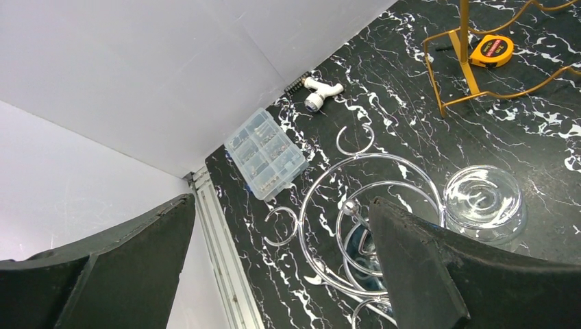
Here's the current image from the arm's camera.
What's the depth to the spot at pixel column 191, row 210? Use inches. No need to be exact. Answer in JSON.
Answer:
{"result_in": 6}
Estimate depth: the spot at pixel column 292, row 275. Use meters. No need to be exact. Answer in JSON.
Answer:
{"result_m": 0.57}
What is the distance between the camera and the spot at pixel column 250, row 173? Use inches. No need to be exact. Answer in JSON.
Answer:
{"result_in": 26}
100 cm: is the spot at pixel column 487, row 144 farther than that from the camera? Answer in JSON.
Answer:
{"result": false}
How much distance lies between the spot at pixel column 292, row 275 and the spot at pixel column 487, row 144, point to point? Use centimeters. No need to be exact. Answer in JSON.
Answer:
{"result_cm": 42}
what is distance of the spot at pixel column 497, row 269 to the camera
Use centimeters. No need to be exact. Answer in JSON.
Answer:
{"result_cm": 6}
